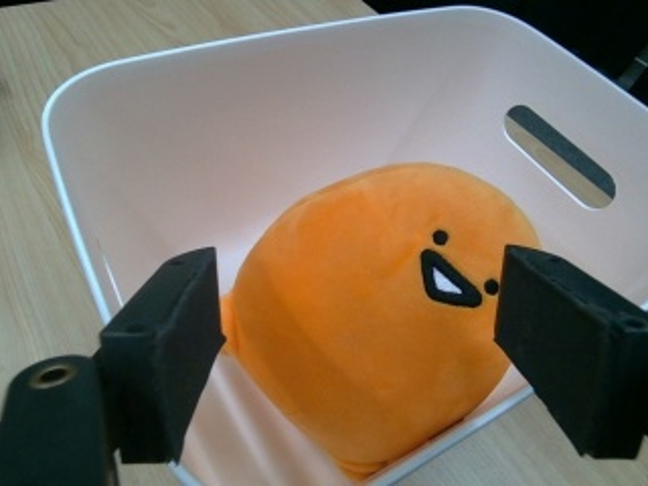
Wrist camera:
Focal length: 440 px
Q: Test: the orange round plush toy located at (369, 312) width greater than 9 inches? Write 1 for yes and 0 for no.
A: 0
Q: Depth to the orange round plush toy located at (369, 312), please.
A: I'd say 16.7 centimeters.
